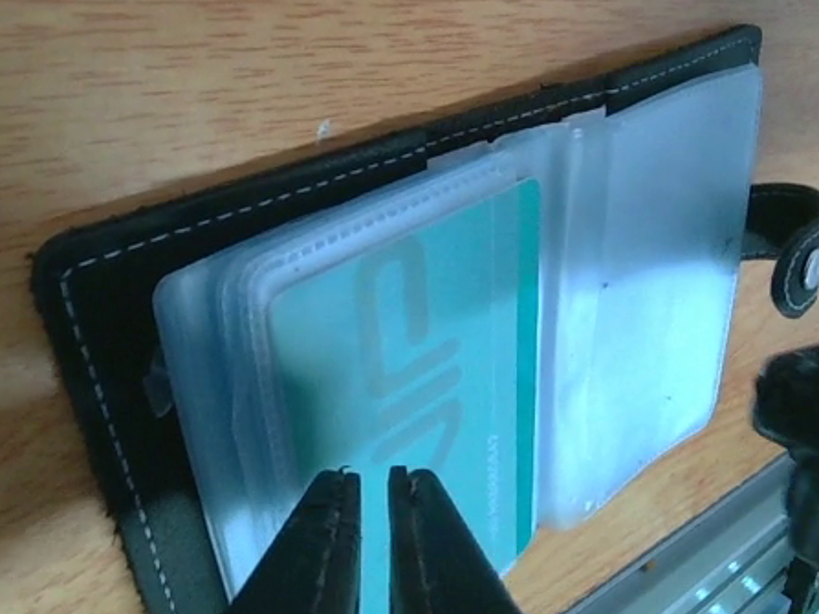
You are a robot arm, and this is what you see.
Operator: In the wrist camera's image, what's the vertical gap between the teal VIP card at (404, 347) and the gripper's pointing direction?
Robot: up: 0.012 metres
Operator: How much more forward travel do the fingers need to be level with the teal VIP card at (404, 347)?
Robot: 0.020 metres
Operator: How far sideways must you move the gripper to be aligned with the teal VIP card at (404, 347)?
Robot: right: 0.004 metres
